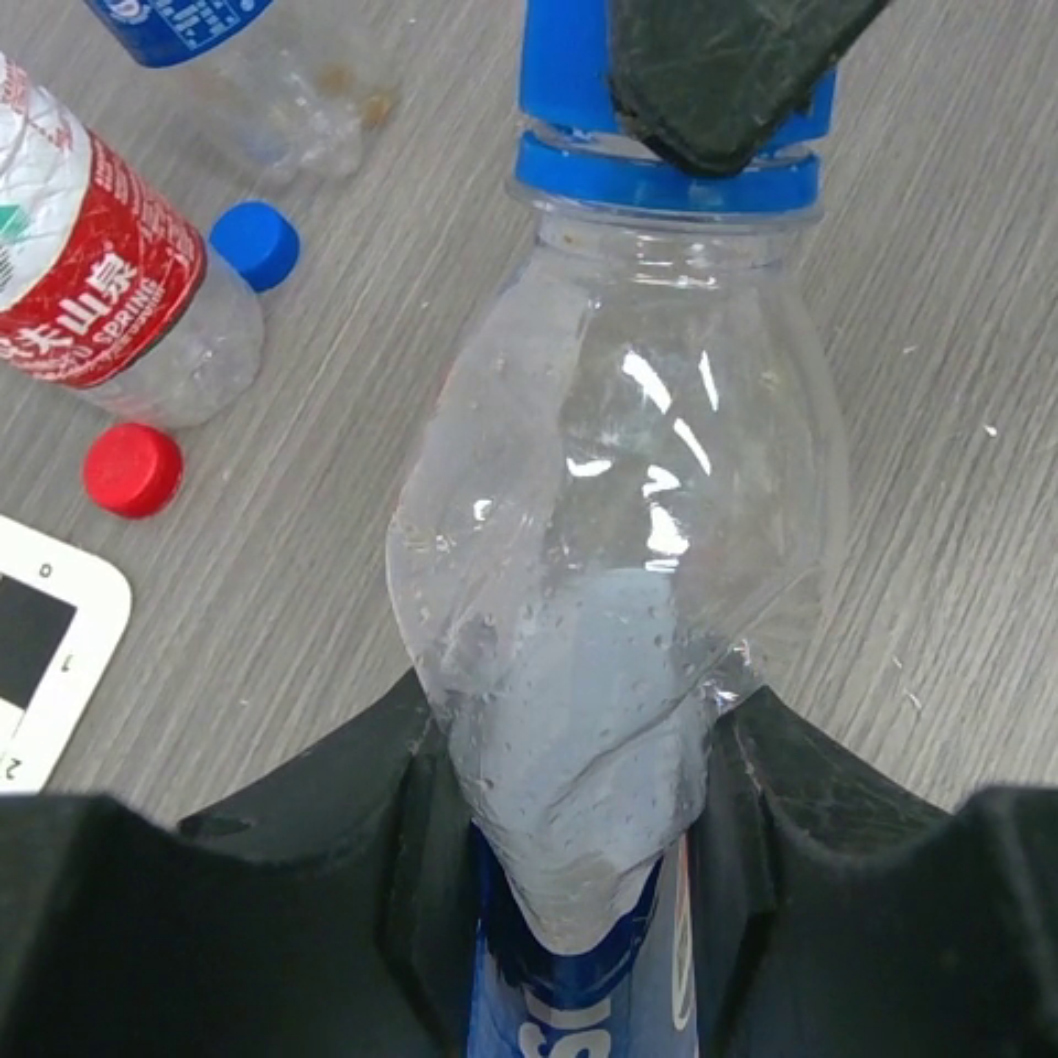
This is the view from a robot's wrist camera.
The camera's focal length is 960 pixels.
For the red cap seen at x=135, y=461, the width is 33 millimetres.
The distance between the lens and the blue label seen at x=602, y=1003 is 110 millimetres.
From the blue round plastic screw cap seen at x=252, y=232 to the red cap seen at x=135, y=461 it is 88 millimetres.
